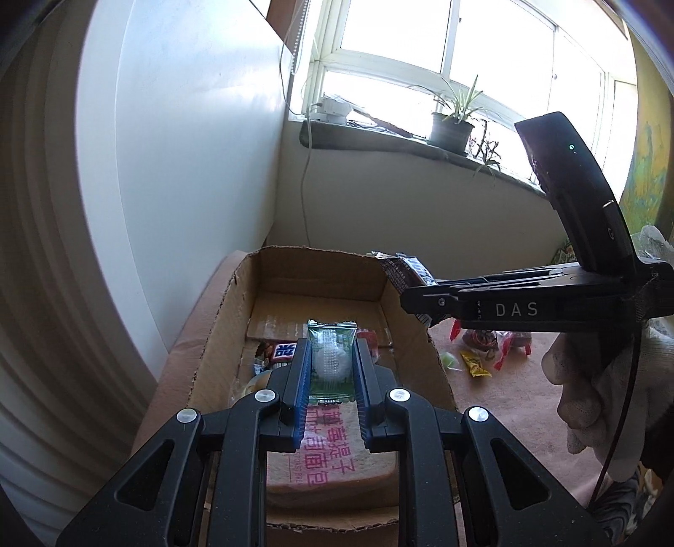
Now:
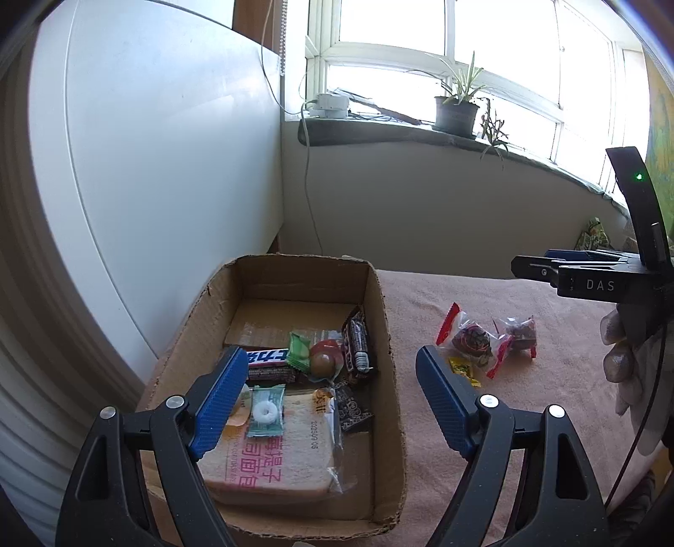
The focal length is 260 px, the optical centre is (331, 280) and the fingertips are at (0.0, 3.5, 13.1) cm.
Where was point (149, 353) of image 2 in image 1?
[161, 346]
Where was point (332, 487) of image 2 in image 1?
[395, 471]
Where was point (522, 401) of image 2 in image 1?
[524, 390]
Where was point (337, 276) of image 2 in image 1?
[358, 273]
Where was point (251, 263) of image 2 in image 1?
[274, 254]
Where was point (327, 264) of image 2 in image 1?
[351, 261]
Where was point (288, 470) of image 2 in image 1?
[354, 460]
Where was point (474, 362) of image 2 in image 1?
[481, 356]
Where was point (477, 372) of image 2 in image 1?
[485, 365]
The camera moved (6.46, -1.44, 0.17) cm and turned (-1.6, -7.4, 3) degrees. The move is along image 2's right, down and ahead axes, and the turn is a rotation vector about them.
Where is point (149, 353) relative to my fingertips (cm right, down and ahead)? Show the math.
Match in image 1: (161, 346)
Lens distortion: too large to triangulate
Estimated depth ~ 21.7 cm
Right of the camera ~ -19.3 cm
Down from the camera ~ 7.7 cm
Offset = (right, down, depth) - fingertips = (-19.3, 7.7, 21.7) - (0.0, 3.5, 13.1) = (-19.3, 4.2, 8.6) cm
Between the fingers? no
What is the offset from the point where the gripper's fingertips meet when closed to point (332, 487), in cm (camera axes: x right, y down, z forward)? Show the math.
Match in image 1: (395, 471)
Lens distortion: too large to triangulate
Estimated depth ~ 12.5 cm
Right of the camera ~ 0.0 cm
Down from the camera ~ 13.0 cm
Offset = (right, down, depth) - fingertips = (0.0, 13.0, 12.5) - (0.0, 3.5, 13.1) = (0.0, 9.5, -0.6) cm
Between the fingers? no
